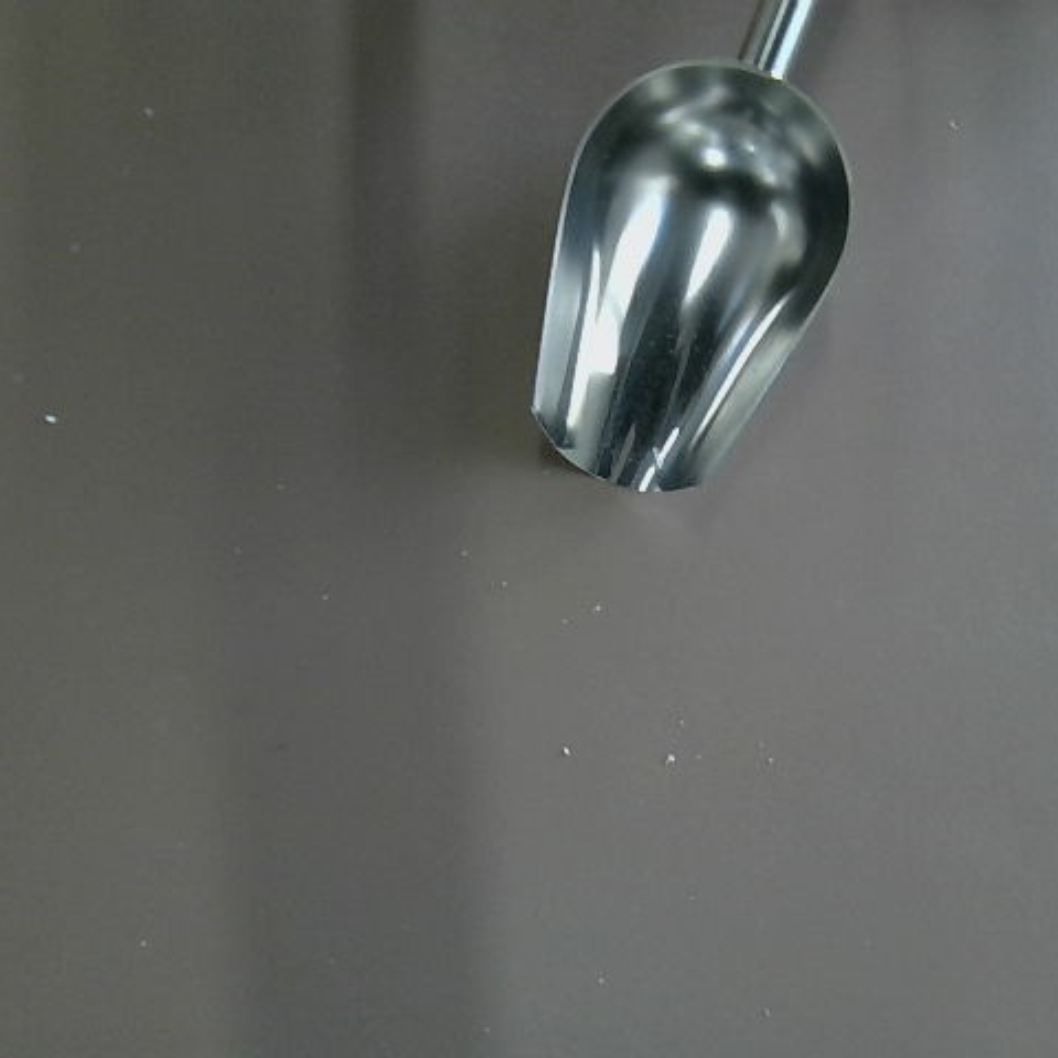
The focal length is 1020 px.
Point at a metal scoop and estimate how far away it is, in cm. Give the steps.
Location: (704, 214)
Edges: (658, 491), (730, 60)
Apparent size = √((730 − 658)² + (491 − 60)²) = 437 px
True size ≈ 14.6 cm
Depth = focal length × true size / apparent size = 1020 × 14.6 / 437 = 34.1 cm
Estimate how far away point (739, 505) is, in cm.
38.6
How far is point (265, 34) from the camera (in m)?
0.378
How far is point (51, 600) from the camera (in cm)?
37.6
